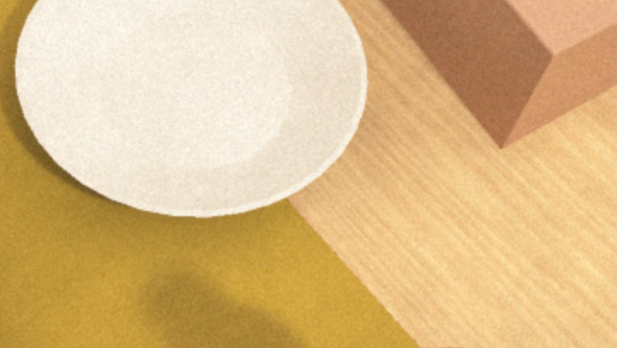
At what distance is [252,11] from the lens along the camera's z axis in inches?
19.96

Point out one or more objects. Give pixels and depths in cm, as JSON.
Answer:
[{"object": "plate", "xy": [191, 74], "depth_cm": 48.9}]

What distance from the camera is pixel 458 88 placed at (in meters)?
0.502

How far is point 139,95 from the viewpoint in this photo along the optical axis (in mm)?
480

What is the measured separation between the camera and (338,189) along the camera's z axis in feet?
1.548

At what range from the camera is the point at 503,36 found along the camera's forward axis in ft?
1.469

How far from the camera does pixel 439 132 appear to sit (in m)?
0.494
